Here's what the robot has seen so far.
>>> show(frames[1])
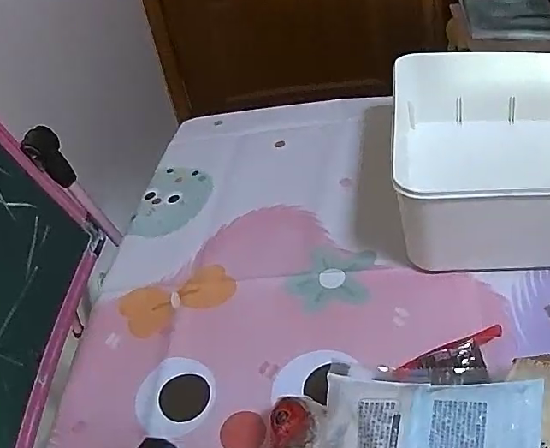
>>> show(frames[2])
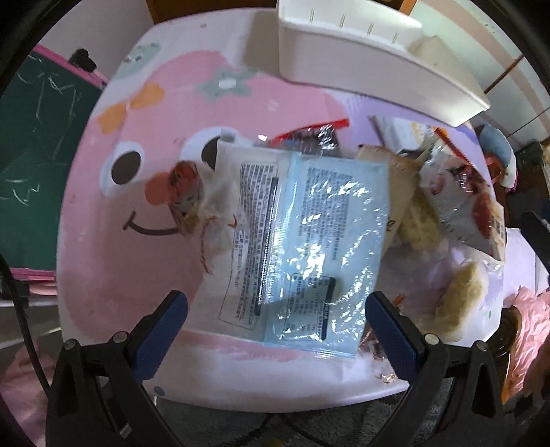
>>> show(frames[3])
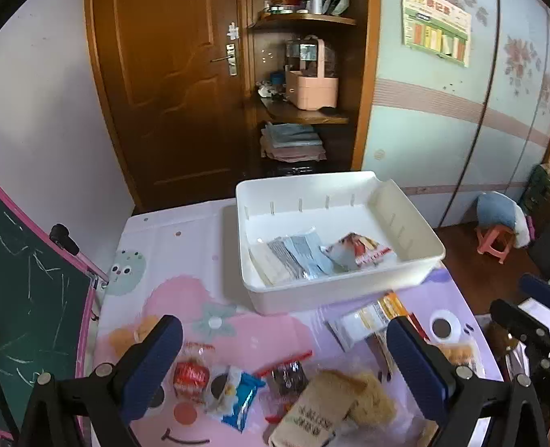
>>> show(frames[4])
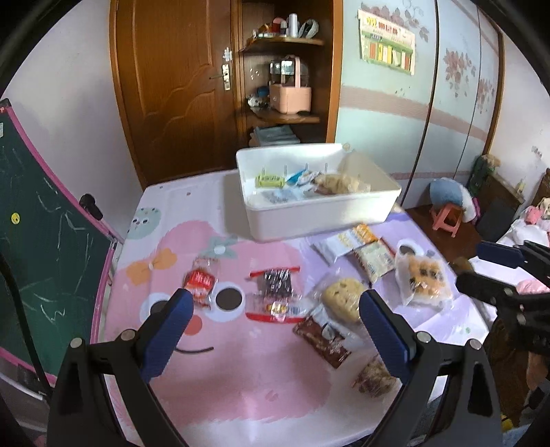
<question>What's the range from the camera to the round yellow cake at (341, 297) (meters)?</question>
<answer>Estimated at 0.272 m.</answer>
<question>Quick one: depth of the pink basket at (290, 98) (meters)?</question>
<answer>Roughly 0.934 m.</answer>
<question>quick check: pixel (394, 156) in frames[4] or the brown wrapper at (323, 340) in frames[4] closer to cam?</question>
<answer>Going with the brown wrapper at (323, 340) in frames[4].</answer>
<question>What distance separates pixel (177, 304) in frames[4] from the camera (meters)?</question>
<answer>Its depth is about 0.093 m.</answer>
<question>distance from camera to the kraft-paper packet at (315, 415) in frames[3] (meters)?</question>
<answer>0.221 m, roughly.</answer>
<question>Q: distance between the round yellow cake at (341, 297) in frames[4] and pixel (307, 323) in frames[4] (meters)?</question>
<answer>My estimate is 0.059 m.</answer>
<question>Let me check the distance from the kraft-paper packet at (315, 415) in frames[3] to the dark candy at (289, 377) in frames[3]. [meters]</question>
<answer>They're about 0.061 m apart.</answer>
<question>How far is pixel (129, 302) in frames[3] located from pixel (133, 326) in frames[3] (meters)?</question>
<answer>Around 0.050 m.</answer>
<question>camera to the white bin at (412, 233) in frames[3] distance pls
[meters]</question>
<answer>I'd estimate 0.416 m.</answer>
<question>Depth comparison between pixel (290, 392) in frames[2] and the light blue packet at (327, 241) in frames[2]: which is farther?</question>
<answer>Pixel (290, 392) in frames[2], I'd say.</answer>
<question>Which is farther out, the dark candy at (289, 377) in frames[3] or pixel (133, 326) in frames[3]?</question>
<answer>Pixel (133, 326) in frames[3] is deeper.</answer>
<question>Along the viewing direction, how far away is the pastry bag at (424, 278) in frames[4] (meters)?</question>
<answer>The depth is 0.267 m.</answer>
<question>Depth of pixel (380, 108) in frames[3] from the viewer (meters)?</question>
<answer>Depth: 0.852 m.</answer>
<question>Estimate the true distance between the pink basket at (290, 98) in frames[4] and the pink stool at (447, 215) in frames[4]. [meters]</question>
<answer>They're about 1.460 m apart.</answer>
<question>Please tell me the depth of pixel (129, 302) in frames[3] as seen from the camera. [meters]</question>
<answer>About 0.375 m from the camera.</answer>
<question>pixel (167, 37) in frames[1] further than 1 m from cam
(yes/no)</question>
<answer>Yes.</answer>
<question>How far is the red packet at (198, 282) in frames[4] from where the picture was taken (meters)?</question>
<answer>Maybe 0.293 m.</answer>
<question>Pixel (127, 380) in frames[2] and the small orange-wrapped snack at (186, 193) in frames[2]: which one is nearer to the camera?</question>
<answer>It looks like pixel (127, 380) in frames[2] is nearer.</answer>
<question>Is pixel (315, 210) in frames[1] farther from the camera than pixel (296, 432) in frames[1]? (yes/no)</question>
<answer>Yes.</answer>
